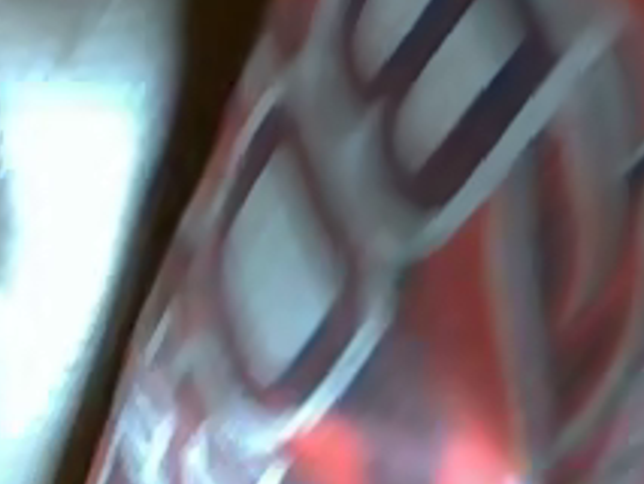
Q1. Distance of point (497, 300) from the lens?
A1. 104 millimeters

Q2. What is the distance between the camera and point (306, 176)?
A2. 100 millimeters

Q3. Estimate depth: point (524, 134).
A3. 96 millimeters

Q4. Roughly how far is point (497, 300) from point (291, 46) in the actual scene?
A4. 34 millimeters

